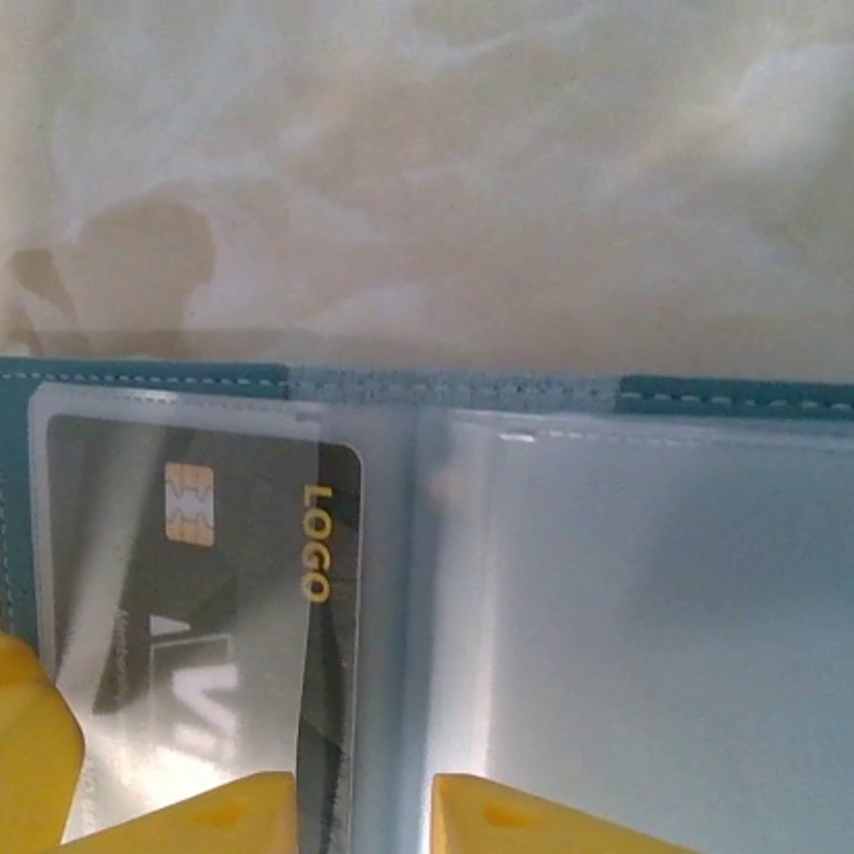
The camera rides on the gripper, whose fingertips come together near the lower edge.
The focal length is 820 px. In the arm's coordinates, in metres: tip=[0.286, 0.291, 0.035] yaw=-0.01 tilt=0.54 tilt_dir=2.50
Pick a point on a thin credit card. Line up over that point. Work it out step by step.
Thin credit card: pixel (224, 682)
Where the gripper would land: (419, 756)
Error right in the picture ≈ -0.028 m
Error up in the picture ≈ 0.007 m
Picture right, in the arm's axes = (cos(yaw), sin(yaw)) = (cos(-0.01), sin(-0.01)) = (1.000, -0.010)
Picture up, in the arm's axes = (-sin(yaw), cos(yaw)) = (0.010, 1.000)
Move = error right · picture right + error up · picture up = -0.028 · (1.000, -0.010) + 0.007 · (0.010, 1.000) = (-0.028, 0.007) m
Goal = tip + move = (0.286, 0.291) + (-0.028, 0.007) = (0.258, 0.298) m
Distance to move = √((-0.028)² + 0.007²) = 0.029 m
Already lined up (within 0.02 m)? 0.029 ≥ 0.02, so no
